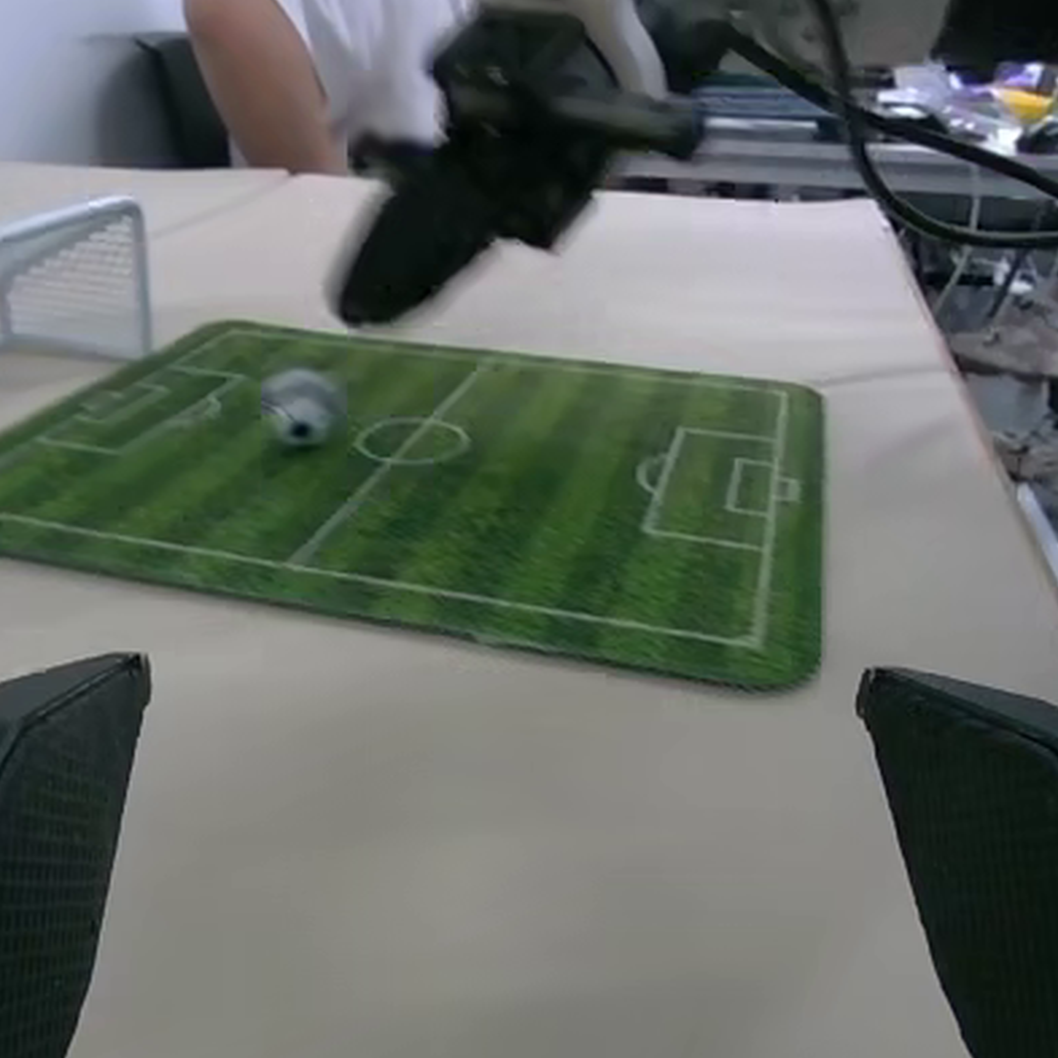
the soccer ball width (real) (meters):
0.024
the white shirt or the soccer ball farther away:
white shirt
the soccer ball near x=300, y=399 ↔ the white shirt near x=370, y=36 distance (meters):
0.855
